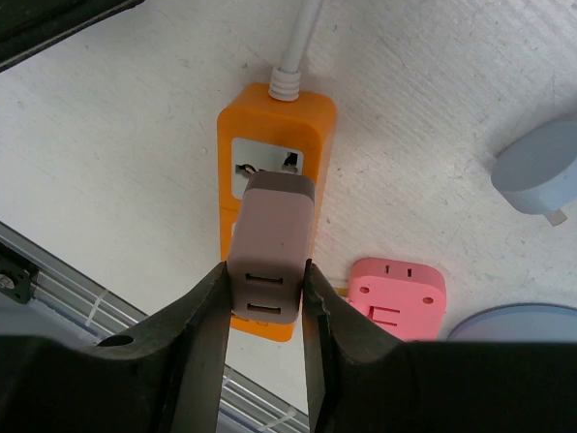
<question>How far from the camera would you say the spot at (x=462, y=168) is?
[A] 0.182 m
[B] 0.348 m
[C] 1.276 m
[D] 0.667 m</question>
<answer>A</answer>
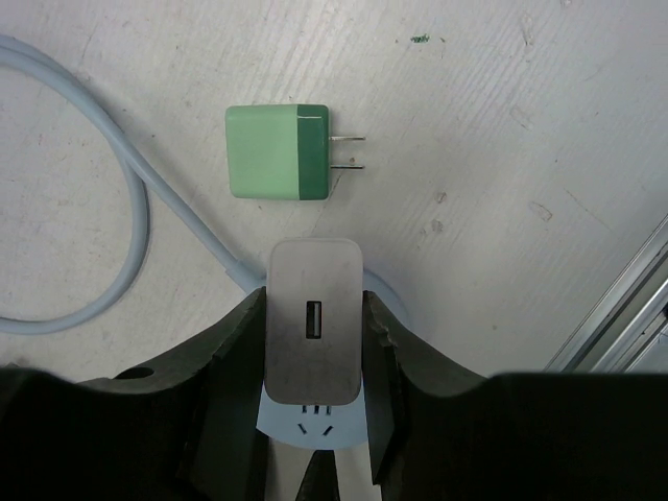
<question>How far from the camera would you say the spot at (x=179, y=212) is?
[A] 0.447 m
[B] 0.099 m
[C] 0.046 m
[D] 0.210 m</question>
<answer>D</answer>
